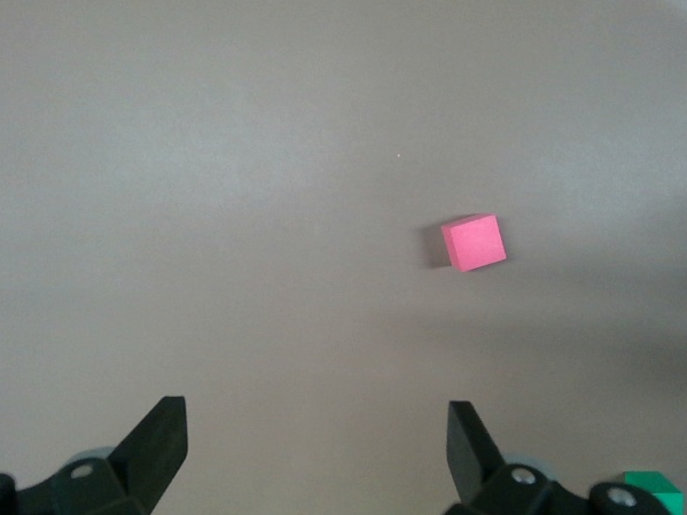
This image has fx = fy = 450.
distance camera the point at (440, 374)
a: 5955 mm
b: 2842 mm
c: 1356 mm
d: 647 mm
d
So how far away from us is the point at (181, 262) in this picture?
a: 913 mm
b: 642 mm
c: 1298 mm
b
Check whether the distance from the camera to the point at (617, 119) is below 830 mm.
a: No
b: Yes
b
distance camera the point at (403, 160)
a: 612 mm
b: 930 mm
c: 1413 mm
a
